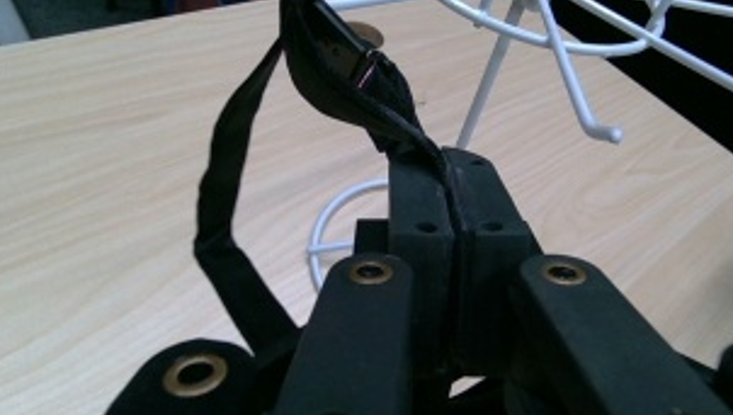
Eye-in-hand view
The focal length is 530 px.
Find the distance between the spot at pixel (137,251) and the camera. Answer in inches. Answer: Maybe 12.6 inches.
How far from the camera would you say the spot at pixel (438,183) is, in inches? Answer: It's about 4.1 inches away.
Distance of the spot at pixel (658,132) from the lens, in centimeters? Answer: I'd estimate 50.1 centimeters.
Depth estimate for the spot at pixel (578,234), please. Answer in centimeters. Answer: The camera is 39.2 centimeters from the spot at pixel (578,234).
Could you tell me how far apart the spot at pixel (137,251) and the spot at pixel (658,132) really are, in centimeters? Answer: The distance is about 47.2 centimeters.
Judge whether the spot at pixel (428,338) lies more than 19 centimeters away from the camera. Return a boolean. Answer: false
